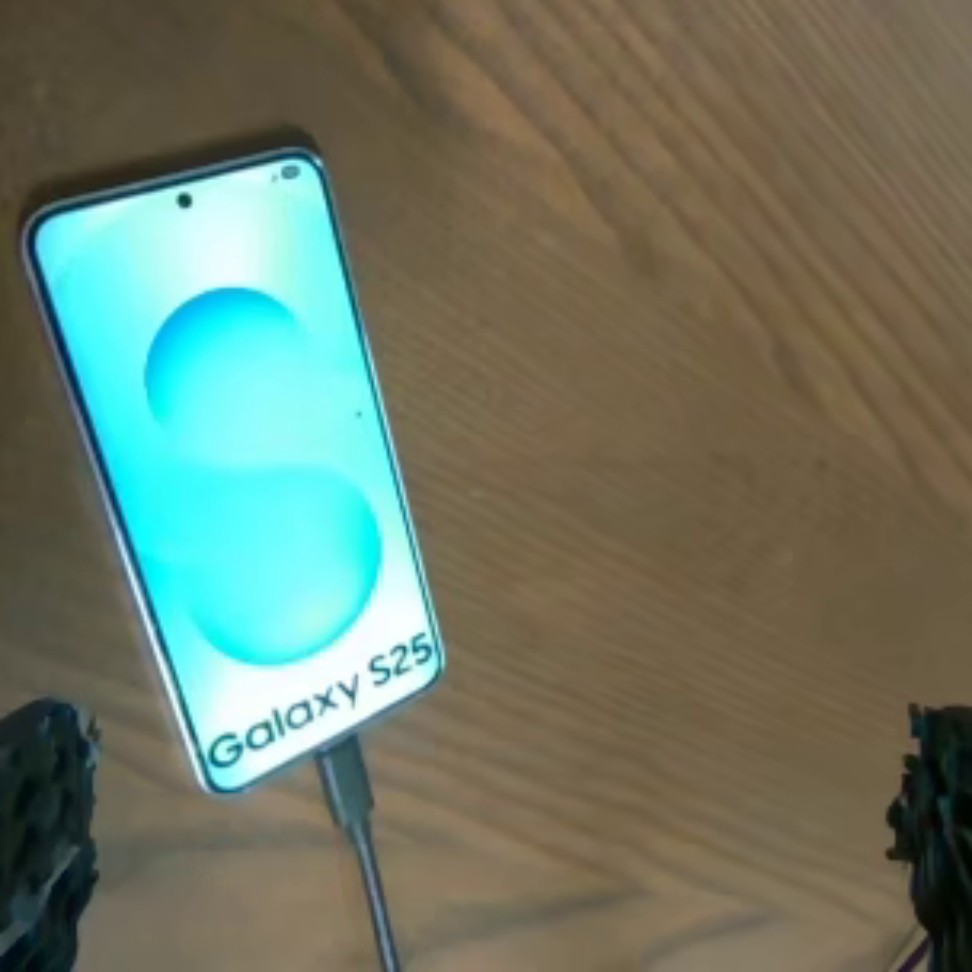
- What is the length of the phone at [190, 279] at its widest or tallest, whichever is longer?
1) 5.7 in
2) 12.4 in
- 1)
